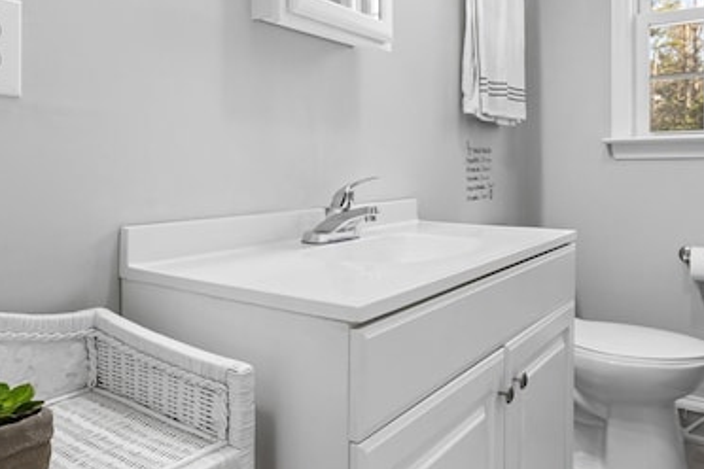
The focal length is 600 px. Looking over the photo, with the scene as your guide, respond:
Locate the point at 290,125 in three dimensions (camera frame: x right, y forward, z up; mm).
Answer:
(-138, 1336, 247)

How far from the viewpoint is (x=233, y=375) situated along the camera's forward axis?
0.74 m

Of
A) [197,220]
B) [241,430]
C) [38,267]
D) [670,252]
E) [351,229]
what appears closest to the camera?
[241,430]

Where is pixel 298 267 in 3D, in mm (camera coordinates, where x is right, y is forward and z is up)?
(-97, 1107, -57)

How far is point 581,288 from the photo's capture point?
2.51 meters

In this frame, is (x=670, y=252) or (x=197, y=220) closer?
(x=197, y=220)

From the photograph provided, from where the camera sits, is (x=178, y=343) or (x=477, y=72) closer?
(x=178, y=343)

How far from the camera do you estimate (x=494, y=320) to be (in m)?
1.11

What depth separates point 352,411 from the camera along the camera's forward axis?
753 mm

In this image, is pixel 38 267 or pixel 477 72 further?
pixel 477 72

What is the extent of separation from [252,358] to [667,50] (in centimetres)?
216

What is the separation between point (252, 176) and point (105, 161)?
33cm

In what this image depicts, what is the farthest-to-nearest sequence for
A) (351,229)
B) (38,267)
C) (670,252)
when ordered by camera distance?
(670,252)
(351,229)
(38,267)

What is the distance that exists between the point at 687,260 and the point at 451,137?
1035 millimetres

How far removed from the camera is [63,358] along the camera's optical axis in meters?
0.91

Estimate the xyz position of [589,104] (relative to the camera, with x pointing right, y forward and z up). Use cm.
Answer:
(97, 238, 53)

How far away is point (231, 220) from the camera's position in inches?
47.3

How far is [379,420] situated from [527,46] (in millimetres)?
2119

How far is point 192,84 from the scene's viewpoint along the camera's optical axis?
1108 millimetres

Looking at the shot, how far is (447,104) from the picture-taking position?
1.95 meters

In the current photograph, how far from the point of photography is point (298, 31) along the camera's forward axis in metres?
1.29

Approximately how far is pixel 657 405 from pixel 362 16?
1447mm

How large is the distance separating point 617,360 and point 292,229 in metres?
1.11
